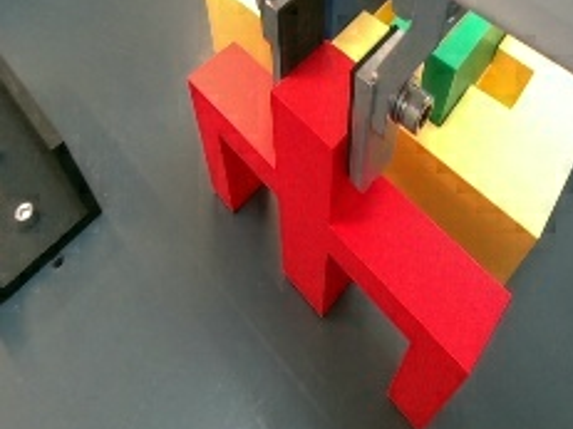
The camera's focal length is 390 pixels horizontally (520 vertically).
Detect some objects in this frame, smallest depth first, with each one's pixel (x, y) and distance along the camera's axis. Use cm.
- green block: [472, 43]; 18.0 cm
- yellow block: [365, 30]; 22.6 cm
- yellow block: [504, 78]; 22.9 cm
- black metal plate: [35, 164]; 24.3 cm
- yellow block: [385, 13]; 25.6 cm

